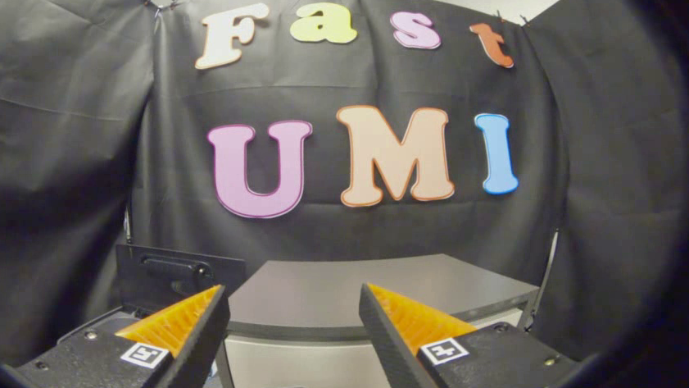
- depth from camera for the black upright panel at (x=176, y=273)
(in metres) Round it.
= 0.46
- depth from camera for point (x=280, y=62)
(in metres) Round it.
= 0.72
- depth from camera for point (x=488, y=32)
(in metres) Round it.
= 0.82
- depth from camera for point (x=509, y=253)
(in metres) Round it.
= 0.74
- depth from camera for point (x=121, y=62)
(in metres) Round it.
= 0.55
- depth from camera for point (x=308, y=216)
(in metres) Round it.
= 0.71
